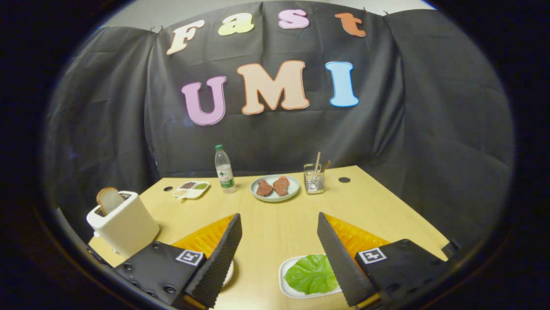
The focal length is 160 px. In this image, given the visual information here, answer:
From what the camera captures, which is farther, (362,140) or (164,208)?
(362,140)

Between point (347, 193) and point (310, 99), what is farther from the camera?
point (310, 99)

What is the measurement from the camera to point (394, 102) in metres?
0.734

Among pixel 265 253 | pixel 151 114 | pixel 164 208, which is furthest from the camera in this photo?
pixel 151 114

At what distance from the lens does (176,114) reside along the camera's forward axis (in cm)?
85.5

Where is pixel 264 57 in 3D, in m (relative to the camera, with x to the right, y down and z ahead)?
(-0.069, -0.634, 0.756)

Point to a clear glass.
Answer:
(314, 179)

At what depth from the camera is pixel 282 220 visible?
48.0 centimetres

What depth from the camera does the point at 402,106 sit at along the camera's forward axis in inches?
29.18

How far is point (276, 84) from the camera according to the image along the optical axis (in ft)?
2.646

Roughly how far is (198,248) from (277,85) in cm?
88.7

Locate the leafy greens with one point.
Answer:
(311, 274)

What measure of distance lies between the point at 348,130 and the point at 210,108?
809mm

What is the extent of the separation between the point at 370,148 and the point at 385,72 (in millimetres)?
573

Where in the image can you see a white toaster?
(122, 224)

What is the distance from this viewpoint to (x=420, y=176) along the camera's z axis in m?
0.679

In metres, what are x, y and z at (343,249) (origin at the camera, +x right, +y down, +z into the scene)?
(0.042, 0.069, 0.079)

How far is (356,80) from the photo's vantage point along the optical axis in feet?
2.527

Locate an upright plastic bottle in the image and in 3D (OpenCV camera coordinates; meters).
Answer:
(224,169), at (-0.211, 0.069, 0.649)

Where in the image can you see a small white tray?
(285, 286)

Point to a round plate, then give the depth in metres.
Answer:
(276, 187), 0.661 metres

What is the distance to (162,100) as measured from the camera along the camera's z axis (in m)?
0.811

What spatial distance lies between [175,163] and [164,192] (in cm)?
30.1
